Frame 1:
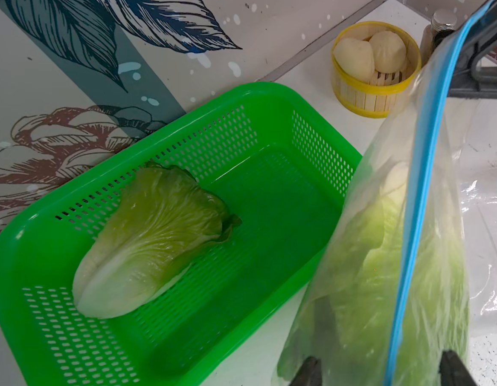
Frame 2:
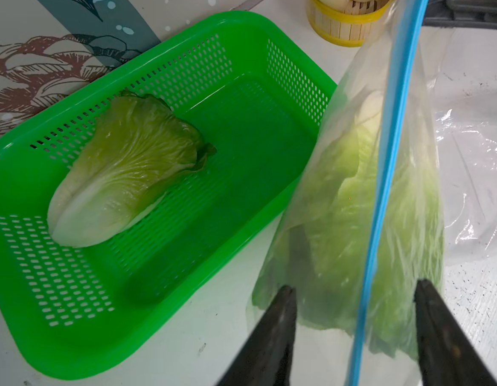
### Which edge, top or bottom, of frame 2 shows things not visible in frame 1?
bottom

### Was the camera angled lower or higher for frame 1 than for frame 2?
higher

